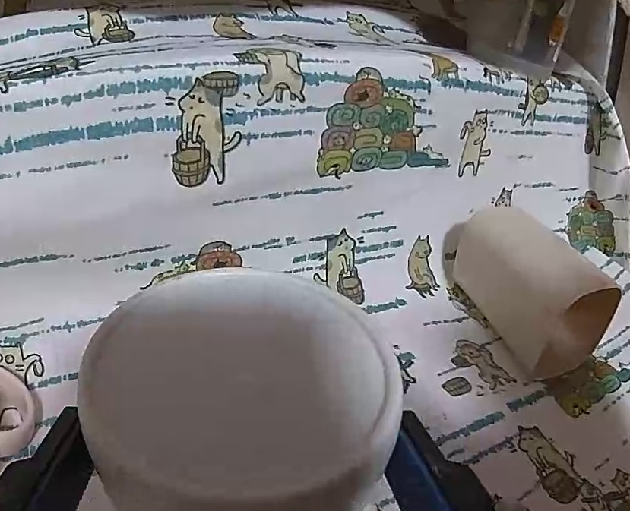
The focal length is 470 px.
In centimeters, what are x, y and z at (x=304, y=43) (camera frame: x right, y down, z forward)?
(-0.2, -12.2, 25.1)

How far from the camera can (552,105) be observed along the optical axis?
347 millimetres

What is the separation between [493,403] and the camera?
0.788 feet

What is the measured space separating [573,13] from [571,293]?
33.0 centimetres

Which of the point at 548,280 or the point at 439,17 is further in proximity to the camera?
the point at 439,17

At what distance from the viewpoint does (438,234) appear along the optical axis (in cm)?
33.6

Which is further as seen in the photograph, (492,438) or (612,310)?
(612,310)

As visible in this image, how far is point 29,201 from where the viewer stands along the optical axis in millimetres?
178

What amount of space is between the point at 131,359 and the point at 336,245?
20.9 cm

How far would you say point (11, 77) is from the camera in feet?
0.529

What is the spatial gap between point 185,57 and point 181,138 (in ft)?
0.128

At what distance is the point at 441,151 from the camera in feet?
0.989

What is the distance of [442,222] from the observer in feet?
1.099

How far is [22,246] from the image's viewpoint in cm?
18.8

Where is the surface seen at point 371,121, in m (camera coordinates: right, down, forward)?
(0.034, -0.076, 0.259)

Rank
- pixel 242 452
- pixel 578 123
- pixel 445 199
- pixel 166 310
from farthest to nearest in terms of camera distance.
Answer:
pixel 578 123 → pixel 445 199 → pixel 166 310 → pixel 242 452

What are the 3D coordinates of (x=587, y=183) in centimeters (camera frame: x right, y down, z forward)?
(28.5, -7.8, 42.3)

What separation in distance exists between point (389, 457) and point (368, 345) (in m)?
0.027

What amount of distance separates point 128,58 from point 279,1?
156 millimetres

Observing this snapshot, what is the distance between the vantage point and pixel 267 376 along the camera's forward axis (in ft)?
0.323

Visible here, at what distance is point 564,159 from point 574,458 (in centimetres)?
27.7

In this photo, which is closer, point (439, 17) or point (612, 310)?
point (612, 310)

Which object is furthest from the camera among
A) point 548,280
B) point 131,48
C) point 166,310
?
point 548,280
